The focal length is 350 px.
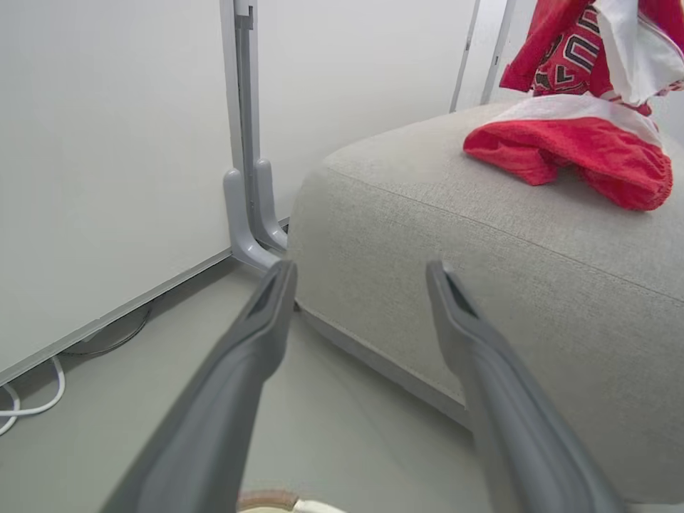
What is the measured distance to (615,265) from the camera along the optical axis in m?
0.285

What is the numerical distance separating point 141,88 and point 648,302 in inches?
24.28

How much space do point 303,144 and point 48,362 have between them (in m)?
0.594

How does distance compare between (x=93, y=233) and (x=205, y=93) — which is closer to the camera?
(x=93, y=233)

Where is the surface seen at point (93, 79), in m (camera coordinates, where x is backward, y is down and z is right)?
(-0.420, -0.211, -0.295)

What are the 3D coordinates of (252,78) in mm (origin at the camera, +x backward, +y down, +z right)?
(-603, -308, -155)

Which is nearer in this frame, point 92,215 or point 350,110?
point 92,215

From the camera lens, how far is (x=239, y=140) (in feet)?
2.088

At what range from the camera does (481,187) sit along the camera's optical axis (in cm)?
36.8

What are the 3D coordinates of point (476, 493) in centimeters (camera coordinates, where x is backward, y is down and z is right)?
(-43.9, 30.8, 17.3)

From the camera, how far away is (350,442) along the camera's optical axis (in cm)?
49.1

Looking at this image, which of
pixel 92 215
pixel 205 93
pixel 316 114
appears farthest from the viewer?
pixel 316 114

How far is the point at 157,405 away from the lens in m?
0.524

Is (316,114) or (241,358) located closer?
(241,358)

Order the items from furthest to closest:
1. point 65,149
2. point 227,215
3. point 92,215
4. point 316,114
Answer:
point 316,114, point 227,215, point 92,215, point 65,149

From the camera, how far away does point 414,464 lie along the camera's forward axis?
47.0 centimetres

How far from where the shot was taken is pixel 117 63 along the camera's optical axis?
17.05 inches

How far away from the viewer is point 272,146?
710 mm

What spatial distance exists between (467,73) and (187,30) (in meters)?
1.227

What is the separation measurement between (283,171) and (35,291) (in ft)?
1.516

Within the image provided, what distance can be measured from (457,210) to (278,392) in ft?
1.274

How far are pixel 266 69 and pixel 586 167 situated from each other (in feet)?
1.771

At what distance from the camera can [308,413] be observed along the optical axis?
1.721 feet
